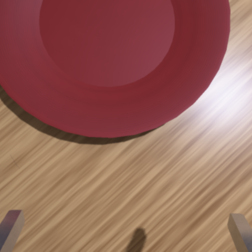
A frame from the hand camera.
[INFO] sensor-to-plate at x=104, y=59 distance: 24.5 cm
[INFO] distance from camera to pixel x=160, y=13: 25.0 cm
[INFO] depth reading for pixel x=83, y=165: 23.9 cm
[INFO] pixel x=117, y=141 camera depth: 24.2 cm
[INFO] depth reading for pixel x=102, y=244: 23.2 cm
